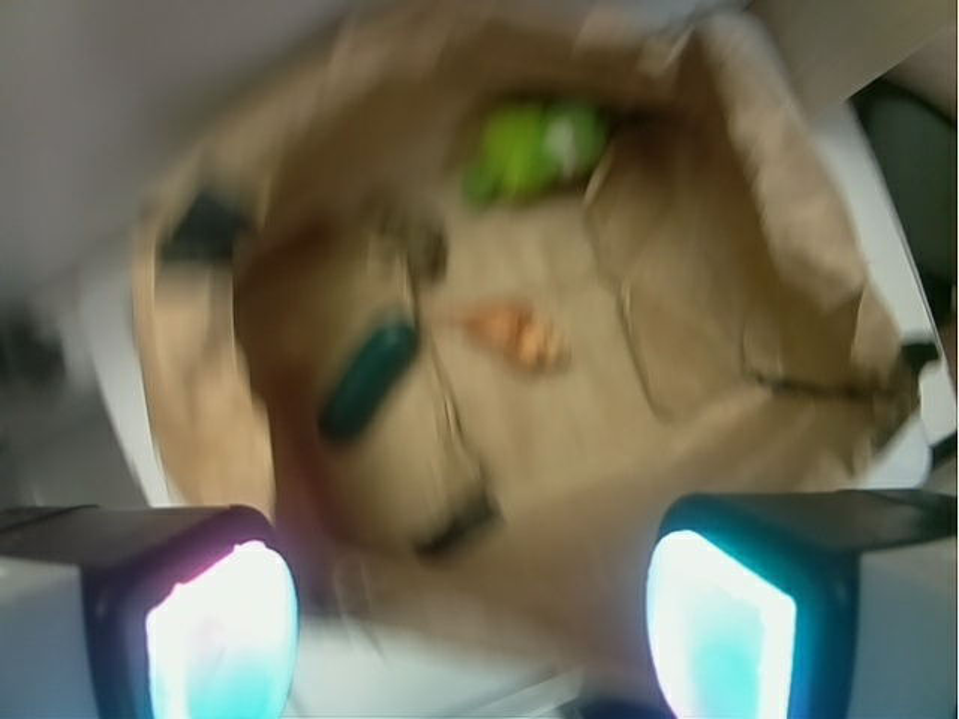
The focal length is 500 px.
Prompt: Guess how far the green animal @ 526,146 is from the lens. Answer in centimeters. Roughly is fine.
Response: 23

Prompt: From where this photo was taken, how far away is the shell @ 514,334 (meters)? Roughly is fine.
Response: 0.23

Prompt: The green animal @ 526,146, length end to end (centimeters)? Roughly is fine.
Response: 6

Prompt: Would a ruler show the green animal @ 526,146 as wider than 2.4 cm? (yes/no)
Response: Yes

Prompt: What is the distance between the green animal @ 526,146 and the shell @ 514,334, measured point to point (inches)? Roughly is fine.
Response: 3

